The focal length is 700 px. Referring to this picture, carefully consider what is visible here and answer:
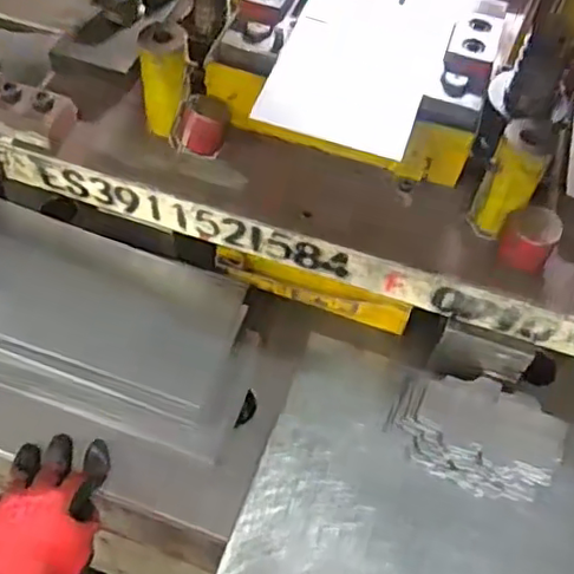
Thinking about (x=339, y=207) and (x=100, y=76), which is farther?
(x=100, y=76)

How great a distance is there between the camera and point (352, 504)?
59.3 cm

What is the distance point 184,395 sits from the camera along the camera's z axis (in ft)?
2.056

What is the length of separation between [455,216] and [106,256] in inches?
12.69

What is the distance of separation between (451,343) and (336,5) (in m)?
0.315

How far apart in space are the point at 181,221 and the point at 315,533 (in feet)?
0.936

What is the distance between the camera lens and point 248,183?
2.001 feet

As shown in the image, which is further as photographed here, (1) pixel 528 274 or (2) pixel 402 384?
(2) pixel 402 384

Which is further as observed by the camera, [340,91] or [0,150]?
[0,150]

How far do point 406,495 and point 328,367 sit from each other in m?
0.133

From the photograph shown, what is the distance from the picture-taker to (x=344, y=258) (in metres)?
0.588

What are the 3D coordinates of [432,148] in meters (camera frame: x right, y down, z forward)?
(0.125, -0.120, 0.600)

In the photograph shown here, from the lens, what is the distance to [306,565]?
0.565m

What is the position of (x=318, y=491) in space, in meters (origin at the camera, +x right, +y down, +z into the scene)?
(0.026, 0.172, 0.598)

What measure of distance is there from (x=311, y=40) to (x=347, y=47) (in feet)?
0.104

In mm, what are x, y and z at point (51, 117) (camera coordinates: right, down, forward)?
(-206, -148, 602)

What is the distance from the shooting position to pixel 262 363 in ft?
2.152

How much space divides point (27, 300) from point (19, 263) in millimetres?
35

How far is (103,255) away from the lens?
2.169 feet

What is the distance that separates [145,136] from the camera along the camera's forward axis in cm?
62.5

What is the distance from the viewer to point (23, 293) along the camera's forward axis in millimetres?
624
